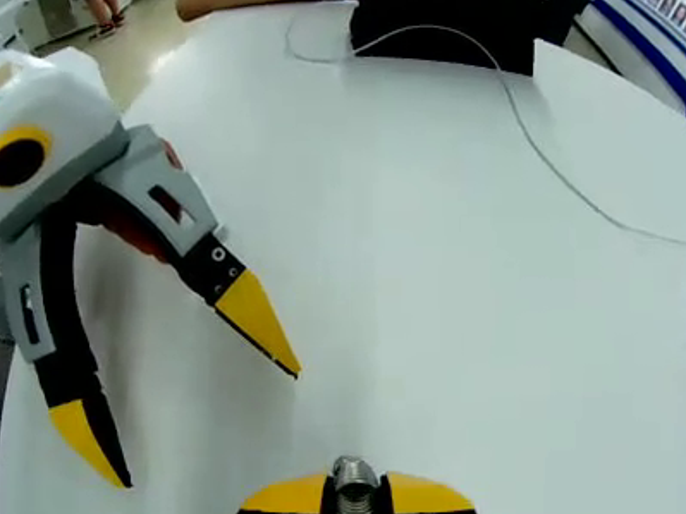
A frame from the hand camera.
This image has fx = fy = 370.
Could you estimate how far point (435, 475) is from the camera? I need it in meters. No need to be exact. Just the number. 0.16
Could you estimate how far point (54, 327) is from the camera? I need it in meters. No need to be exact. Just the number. 0.11
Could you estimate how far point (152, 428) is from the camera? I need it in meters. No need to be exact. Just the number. 0.17
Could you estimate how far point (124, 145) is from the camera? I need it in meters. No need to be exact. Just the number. 0.13
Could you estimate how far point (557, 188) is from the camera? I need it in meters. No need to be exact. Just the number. 0.28
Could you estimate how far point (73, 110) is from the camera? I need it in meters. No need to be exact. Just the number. 0.10
